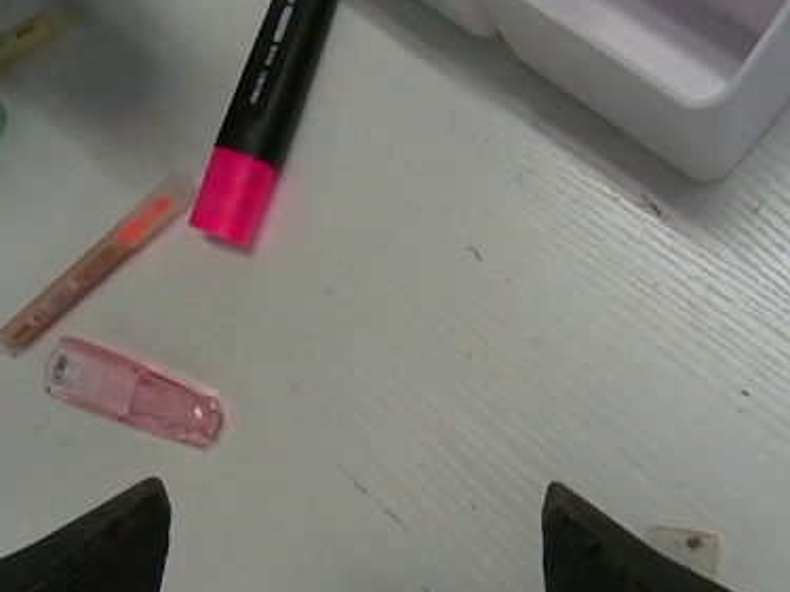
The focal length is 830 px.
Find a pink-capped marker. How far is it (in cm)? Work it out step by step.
Location: (89, 376)
Opposite edges: (124, 422), (145, 365)
Span in the image = sqrt((145 - 124)**2 + (422 - 365)**2) = 61 px
Actual span ~ 2.5 cm
Depth = focal length * actual span / span in the image = 830 * 2.5 / 61 = 34.0 cm
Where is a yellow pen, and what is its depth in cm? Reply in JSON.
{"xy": [30, 36], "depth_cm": 36.6}
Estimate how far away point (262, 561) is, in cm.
32.1
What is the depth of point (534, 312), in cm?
28.4
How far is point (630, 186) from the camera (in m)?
0.273
